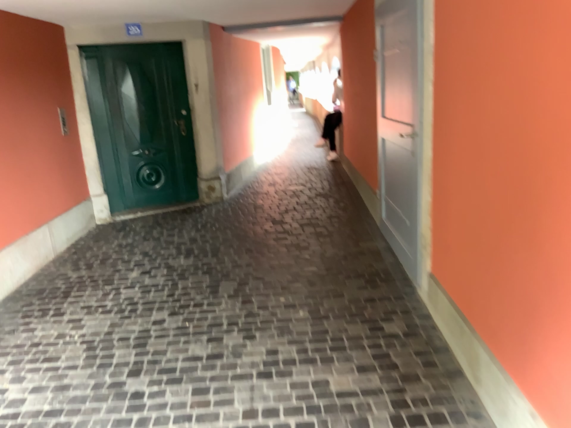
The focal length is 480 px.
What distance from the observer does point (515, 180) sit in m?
1.75

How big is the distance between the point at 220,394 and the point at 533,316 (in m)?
1.45

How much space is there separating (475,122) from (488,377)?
3.66 ft

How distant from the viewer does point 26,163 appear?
3.94 meters

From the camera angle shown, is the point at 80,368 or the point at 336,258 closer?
the point at 80,368

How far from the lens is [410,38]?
298cm

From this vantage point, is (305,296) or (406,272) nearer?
(305,296)

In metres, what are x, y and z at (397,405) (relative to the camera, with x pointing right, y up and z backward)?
(0.53, -0.87, -2.17)

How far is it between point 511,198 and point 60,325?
2803 millimetres

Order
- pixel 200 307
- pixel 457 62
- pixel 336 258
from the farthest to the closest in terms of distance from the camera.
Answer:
pixel 336 258 → pixel 200 307 → pixel 457 62

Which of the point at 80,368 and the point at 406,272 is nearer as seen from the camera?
the point at 80,368

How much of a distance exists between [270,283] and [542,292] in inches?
87.1

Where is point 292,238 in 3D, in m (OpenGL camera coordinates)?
(0.11, -0.23, -4.54)

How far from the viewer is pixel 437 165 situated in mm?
2701

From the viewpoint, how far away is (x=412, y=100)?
3.06 m

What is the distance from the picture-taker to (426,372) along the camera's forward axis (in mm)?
2396

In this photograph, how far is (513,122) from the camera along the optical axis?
5.72 ft

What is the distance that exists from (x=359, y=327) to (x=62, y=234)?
300cm

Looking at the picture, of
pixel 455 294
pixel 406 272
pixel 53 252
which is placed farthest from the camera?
pixel 53 252

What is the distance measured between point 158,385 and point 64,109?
3321 millimetres

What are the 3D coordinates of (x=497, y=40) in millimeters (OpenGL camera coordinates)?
(837, 672, -1845)

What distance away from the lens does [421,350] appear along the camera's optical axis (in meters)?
2.59

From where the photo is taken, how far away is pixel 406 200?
11.2 ft
